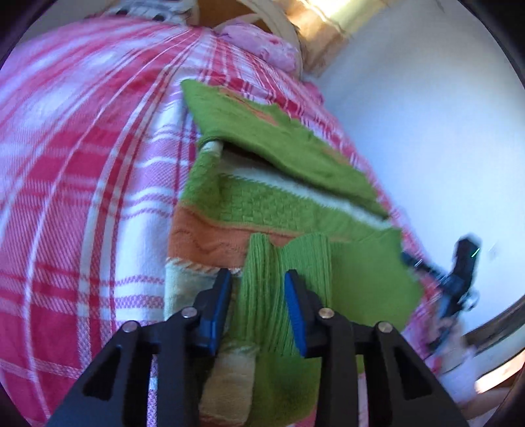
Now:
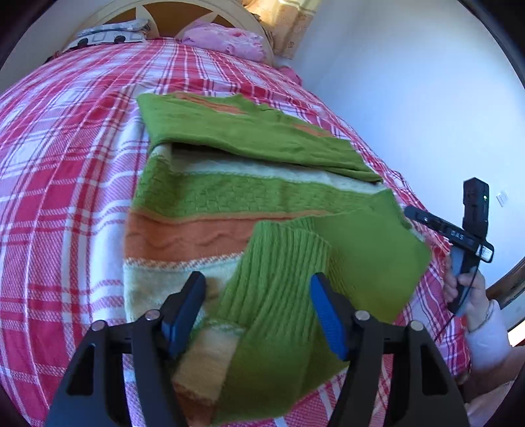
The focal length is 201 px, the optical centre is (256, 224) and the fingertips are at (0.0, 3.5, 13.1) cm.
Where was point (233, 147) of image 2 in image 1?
[278, 160]
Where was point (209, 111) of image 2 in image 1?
[251, 115]
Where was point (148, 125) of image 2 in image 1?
[198, 115]
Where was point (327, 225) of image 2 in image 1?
[347, 252]
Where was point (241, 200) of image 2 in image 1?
[282, 216]
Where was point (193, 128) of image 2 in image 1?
[243, 130]
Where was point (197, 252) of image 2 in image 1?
[241, 261]
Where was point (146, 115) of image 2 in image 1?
[194, 103]
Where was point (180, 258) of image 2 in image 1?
[225, 264]
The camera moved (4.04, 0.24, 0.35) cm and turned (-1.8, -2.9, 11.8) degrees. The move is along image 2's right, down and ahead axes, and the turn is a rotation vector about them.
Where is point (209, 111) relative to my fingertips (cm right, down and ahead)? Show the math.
In image 1: (251, 115)
Lens distortion: too large to triangulate
Estimated depth ≈ 24.0 cm
Right of the camera ≈ -6.5 cm
Down from the camera ≈ -15.6 cm
From the fingertips = (right, down, depth) − fingertips = (-6.5, -15.6, 24.0) − (0.0, 3.5, 13.1) = (-6.5, -19.1, 10.9) cm
Is that point where the fingertips would close? no
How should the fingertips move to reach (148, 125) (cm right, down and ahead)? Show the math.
In image 1: (198, 115)
Lens distortion: too large to triangulate
Estimated depth ≈ 17.0 cm
Right of the camera ≈ -11.3 cm
Down from the camera ≈ -10.3 cm
From the fingertips = (right, down, depth) − fingertips = (-11.3, -10.3, 17.0) − (0.0, 3.5, 13.1) = (-11.3, -13.8, 3.9) cm
Is that point where the fingertips would close? no
